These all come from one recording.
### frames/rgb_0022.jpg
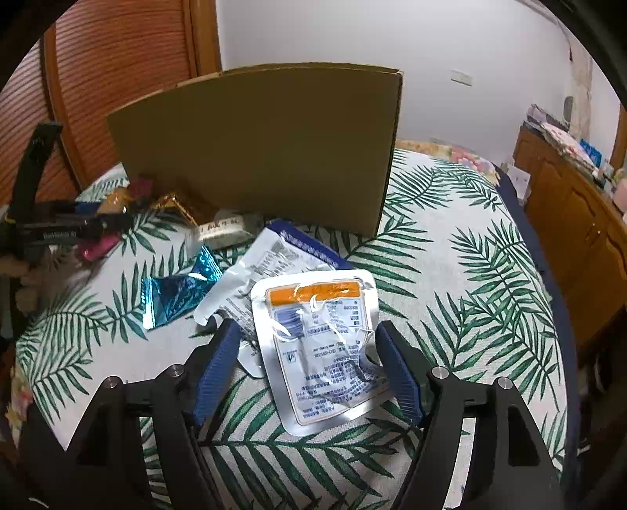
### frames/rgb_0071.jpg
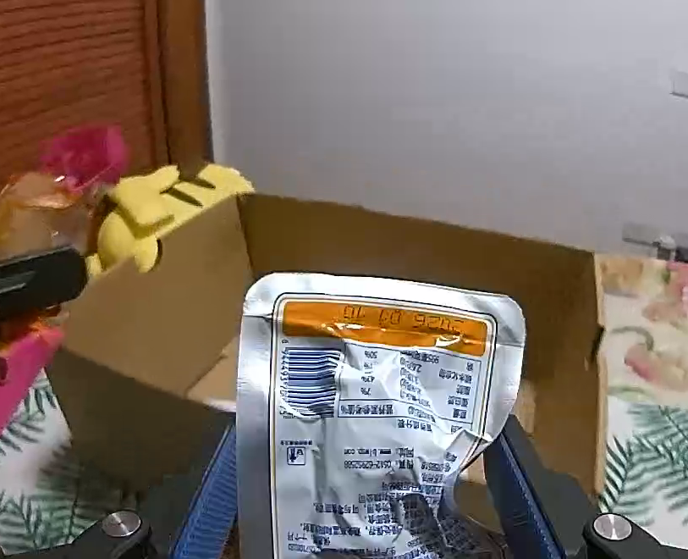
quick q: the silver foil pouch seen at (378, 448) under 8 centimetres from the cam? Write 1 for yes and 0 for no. 0
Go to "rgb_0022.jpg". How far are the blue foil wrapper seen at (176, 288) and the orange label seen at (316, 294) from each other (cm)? 9.2 centimetres
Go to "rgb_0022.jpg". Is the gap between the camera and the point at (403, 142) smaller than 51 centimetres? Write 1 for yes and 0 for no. 0
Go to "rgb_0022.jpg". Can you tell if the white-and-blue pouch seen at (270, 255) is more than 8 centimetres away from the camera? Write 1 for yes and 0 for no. 1
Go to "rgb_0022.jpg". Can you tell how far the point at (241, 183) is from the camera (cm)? Looks like 18.8 centimetres.
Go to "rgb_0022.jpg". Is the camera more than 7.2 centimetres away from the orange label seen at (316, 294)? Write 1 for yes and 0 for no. 1
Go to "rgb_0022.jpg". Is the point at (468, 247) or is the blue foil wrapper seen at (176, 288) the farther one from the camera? Looks like the point at (468, 247).
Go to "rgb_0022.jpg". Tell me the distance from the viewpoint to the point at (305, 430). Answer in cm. Somewhere near 9.6 centimetres.
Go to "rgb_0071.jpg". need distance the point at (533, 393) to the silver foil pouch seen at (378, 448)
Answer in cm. That's roughly 33.2 centimetres.
